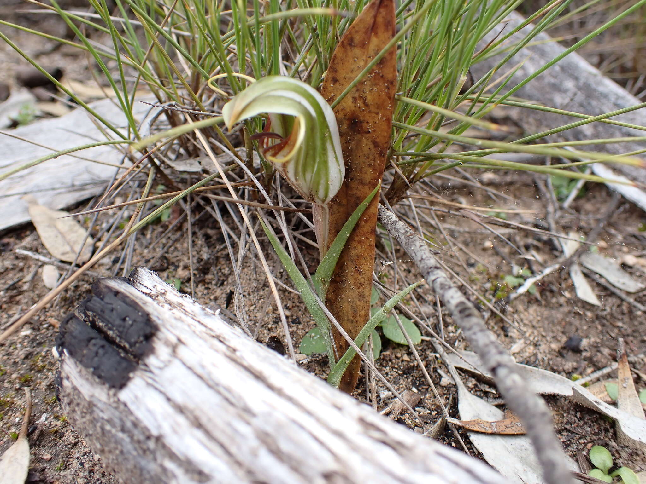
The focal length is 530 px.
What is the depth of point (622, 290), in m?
0.19
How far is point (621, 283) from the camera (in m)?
0.20
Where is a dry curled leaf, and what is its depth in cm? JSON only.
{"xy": [492, 426], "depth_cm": 14.0}
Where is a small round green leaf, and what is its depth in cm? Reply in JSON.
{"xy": [397, 332], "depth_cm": 15.2}
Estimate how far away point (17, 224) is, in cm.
18.9
